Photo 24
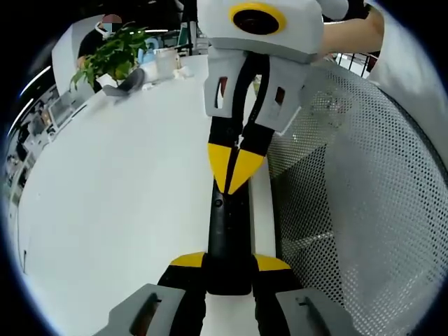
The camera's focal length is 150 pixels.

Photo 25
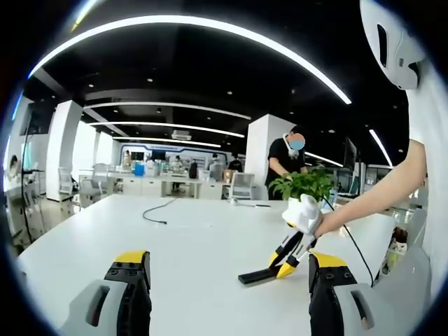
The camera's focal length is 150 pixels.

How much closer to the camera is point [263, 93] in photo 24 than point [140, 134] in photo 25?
177.1 inches
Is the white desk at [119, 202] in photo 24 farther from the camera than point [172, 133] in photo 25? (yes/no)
no
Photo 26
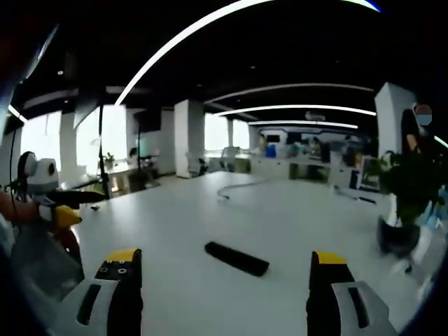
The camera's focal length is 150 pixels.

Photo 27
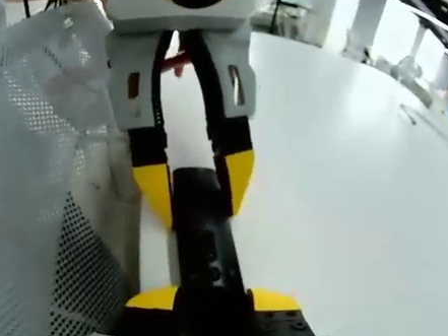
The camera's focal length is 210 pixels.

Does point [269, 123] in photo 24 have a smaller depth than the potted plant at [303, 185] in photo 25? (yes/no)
yes
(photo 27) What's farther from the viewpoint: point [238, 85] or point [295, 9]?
point [295, 9]
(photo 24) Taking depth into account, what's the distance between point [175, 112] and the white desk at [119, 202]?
roughly 8.5 inches
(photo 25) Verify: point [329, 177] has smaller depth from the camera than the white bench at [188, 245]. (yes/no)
no
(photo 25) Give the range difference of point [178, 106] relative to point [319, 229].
roughly 120.1 inches
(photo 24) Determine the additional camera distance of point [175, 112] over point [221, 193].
roughly 4.7 inches
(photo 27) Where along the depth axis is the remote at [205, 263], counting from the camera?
roughly 4.6 inches
